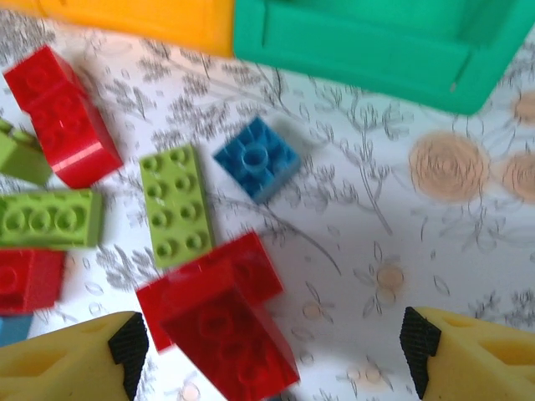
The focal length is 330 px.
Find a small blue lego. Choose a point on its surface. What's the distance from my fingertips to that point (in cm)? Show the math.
Where the fingertips would meet: at (274, 324), depth ≈ 9.3 cm
Small blue lego: at (257, 157), depth ≈ 16.7 cm
Ahead = object depth - fingertip depth = 16.7 - 9.3 = 7.4 cm
Right of the fingertips ≈ -0.7 cm
Down from the fingertips ≈ -5.7 cm
Straight-line distance = √(ahead² + right² + down²) = √(7.4² + (-0.7)² + (-5.7)²) = 9.4 cm
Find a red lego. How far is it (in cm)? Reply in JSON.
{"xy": [221, 322], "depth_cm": 12.0}
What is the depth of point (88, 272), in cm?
18.3
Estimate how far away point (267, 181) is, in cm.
16.2
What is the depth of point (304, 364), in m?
0.158
